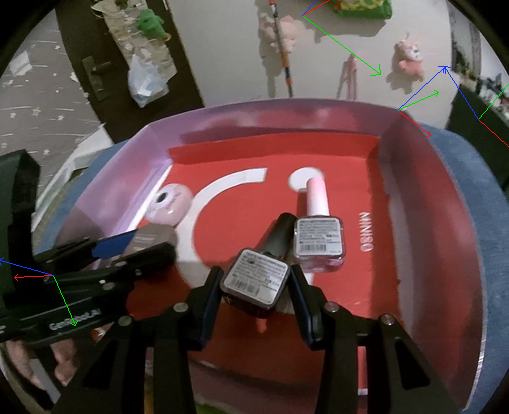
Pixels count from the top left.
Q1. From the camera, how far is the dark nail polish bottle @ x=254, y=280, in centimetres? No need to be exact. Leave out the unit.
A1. 10

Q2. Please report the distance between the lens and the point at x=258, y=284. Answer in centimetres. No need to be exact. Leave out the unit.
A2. 10

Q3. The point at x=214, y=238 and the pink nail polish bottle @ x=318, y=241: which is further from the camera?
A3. point at x=214, y=238

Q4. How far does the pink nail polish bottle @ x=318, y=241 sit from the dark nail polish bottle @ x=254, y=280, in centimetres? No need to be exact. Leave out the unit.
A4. 5

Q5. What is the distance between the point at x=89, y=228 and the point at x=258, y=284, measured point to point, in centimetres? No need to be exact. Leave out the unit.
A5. 21

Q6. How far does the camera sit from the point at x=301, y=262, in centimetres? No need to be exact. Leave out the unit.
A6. 12

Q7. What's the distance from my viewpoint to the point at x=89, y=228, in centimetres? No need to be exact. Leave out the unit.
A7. 16

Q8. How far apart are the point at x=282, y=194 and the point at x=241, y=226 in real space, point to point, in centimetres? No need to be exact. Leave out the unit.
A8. 5

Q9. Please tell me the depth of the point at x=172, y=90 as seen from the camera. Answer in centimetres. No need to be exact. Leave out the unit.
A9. 94

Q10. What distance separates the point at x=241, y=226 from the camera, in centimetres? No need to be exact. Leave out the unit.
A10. 17

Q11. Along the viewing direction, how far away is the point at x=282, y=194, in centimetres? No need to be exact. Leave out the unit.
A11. 18

